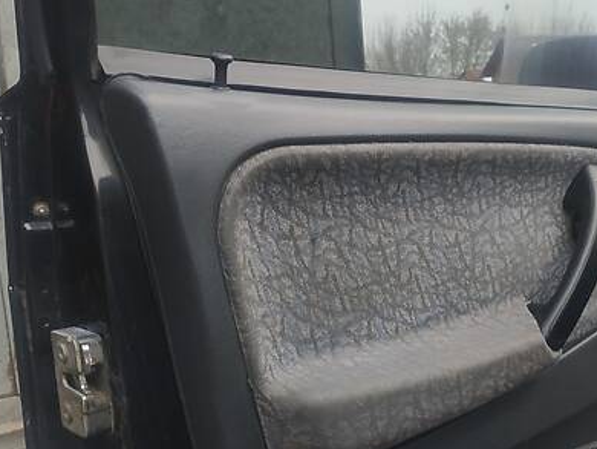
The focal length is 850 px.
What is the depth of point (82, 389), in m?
0.768
